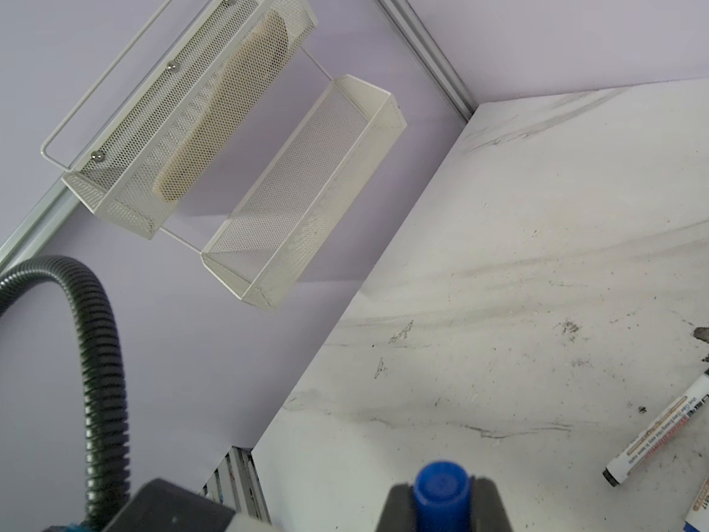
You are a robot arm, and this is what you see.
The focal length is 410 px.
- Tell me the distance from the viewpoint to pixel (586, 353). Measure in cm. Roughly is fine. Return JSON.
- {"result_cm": 35}
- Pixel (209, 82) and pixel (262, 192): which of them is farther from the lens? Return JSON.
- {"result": "pixel (262, 192)"}
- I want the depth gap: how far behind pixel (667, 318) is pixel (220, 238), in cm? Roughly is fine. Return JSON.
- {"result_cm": 36}
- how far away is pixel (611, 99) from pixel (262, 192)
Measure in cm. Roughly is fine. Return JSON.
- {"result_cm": 51}
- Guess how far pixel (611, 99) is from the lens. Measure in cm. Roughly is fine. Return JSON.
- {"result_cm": 48}
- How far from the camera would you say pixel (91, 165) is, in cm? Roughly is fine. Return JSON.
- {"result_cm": 59}
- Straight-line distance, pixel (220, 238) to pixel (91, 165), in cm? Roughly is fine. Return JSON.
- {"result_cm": 17}
